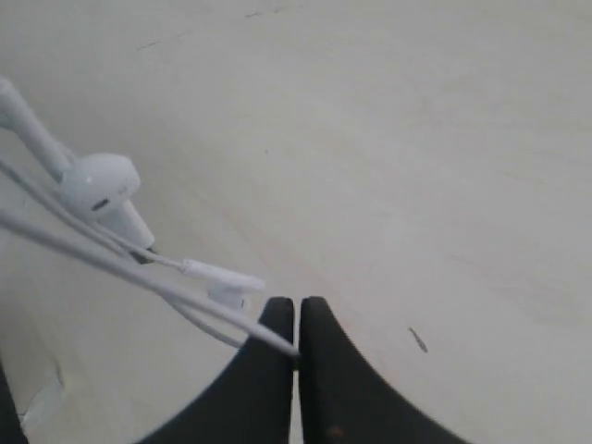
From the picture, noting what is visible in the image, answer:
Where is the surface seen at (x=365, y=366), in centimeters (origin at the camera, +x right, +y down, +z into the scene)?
(1.3, 3.0, 8.4)

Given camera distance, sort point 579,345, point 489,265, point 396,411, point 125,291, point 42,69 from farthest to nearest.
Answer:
point 42,69 → point 125,291 → point 489,265 → point 579,345 → point 396,411

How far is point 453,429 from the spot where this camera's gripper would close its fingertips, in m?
0.13

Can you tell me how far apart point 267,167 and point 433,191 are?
114 mm

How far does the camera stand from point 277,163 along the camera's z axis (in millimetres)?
312

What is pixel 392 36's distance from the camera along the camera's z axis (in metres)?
0.32

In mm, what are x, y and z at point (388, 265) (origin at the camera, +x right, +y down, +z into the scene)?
(52, 33, 249)

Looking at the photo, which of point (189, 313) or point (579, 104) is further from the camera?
point (189, 313)

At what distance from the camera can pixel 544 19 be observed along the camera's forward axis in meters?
0.27

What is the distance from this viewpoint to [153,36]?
447 mm

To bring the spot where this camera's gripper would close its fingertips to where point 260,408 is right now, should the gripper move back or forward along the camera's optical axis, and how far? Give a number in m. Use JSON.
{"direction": "back", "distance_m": 0.051}

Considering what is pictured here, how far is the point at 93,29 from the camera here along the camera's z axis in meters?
0.50

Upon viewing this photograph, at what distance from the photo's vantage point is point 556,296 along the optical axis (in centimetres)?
21.0

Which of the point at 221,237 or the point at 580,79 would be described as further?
the point at 221,237

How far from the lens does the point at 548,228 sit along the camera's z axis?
223mm

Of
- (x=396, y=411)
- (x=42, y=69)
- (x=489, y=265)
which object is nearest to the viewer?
(x=396, y=411)

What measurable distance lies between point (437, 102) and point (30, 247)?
34.4 cm

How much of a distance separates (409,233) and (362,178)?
0.157ft

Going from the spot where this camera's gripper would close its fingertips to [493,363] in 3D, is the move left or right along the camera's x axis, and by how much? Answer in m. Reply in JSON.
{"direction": "right", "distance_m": 0.089}

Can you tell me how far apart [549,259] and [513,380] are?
59 millimetres

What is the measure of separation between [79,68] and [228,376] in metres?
0.48

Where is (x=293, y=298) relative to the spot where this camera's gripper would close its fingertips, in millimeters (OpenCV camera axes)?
(-2, 21, 144)

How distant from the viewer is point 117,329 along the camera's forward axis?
311 millimetres

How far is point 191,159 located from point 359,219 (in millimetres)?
151

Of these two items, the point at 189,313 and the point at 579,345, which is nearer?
the point at 579,345

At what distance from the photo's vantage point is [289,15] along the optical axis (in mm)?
373

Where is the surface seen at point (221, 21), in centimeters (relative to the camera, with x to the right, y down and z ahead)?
(-6.5, -16.3, 40.9)
